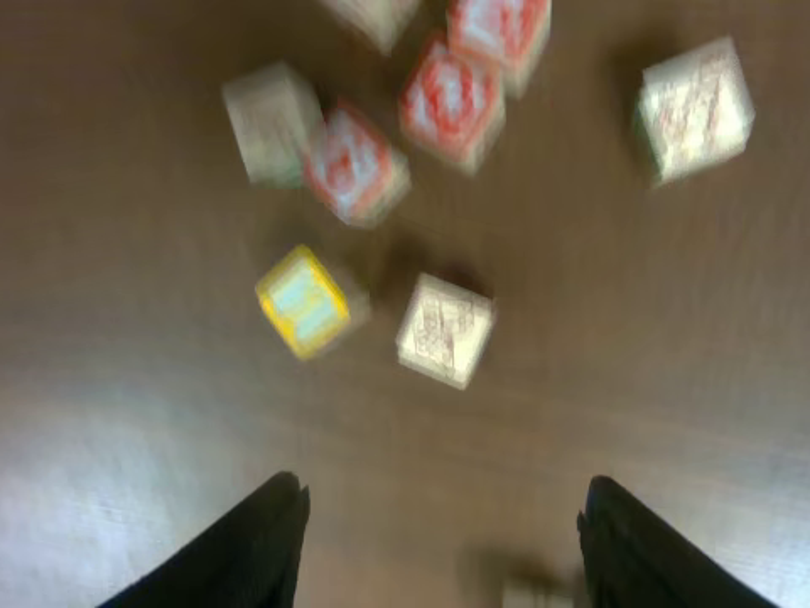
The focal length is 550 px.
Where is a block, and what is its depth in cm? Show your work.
Pixel: (448, 326)
Endpoints: (407, 317), (484, 348)
Size in pixels = √((484 − 407)² + (348 − 317)²) = 83 px
Physical size ≈ 3.2 cm
Distance from the camera = focal length × physical size / size in pixels = 550 × 3.2 / 83 = 21.2 cm
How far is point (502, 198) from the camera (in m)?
0.230
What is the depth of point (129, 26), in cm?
25.3
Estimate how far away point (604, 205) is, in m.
0.223
